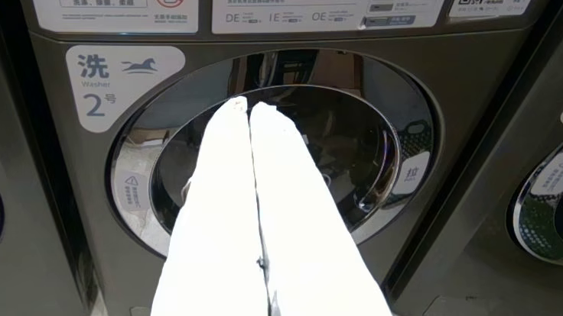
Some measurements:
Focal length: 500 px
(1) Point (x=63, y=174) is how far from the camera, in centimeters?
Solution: Looks like 90.7cm.
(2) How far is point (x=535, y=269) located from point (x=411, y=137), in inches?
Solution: Estimated: 21.3in.
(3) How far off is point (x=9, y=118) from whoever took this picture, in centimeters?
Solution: Looks like 68.0cm.
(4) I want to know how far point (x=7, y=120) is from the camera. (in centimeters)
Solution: I'd say 67.8cm.
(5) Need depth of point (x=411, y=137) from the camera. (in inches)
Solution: It's 32.6in away.
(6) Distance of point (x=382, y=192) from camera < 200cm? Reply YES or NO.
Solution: YES.
